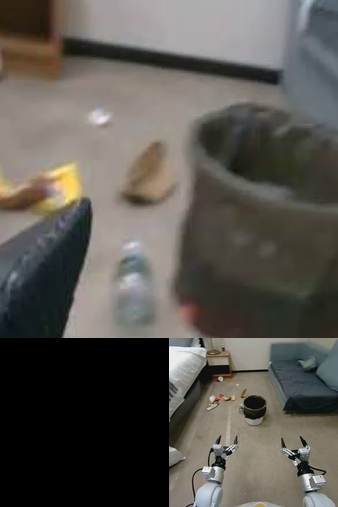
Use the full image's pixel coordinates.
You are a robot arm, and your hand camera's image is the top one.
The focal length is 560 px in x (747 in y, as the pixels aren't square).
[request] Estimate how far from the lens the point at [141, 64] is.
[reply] 2.00 metres
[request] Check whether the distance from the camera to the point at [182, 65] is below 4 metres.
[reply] yes
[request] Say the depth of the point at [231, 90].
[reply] 1.94 metres
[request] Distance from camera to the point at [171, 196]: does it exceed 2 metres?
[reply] no
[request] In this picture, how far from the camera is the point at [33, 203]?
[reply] 1.05 metres
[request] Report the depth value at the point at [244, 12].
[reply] 1.99 metres
